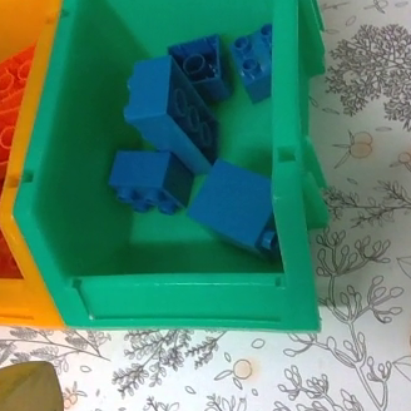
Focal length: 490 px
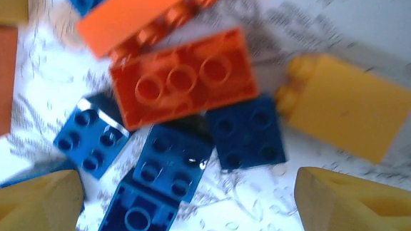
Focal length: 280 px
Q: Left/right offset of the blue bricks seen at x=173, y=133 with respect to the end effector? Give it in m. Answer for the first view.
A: The horizontal offset in the image from the tool tip to the blue bricks seen at x=173, y=133 is 0.04 m left.
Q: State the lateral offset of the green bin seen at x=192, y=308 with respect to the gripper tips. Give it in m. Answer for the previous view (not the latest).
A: To be in line with the green bin seen at x=192, y=308, the fingertips should slide 0.03 m left.
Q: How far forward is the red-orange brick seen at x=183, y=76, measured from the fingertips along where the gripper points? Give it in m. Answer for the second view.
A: For the fingertips to be even with the red-orange brick seen at x=183, y=76, the arm must advance 0.05 m.
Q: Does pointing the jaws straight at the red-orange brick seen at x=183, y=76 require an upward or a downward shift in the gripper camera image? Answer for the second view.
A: Seen from the hand camera, aiming at the red-orange brick seen at x=183, y=76 calls for a shift up.
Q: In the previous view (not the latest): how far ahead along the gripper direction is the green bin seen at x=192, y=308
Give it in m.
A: In the gripper's forward direction, the gap from the tips to the green bin seen at x=192, y=308 measures 0.10 m.
